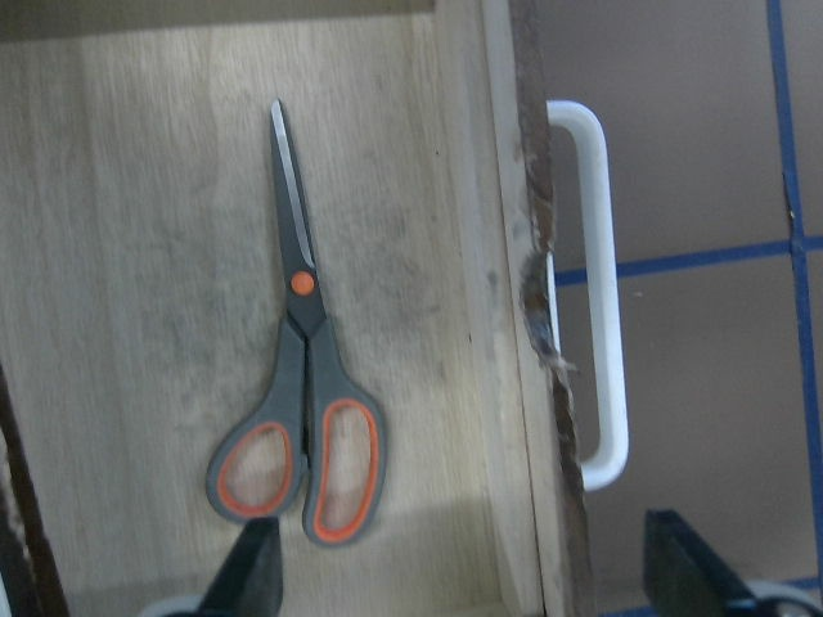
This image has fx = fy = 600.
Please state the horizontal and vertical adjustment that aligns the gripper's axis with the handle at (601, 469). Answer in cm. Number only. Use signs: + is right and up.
6.8, -2.2
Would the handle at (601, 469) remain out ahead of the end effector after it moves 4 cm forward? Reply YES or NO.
YES
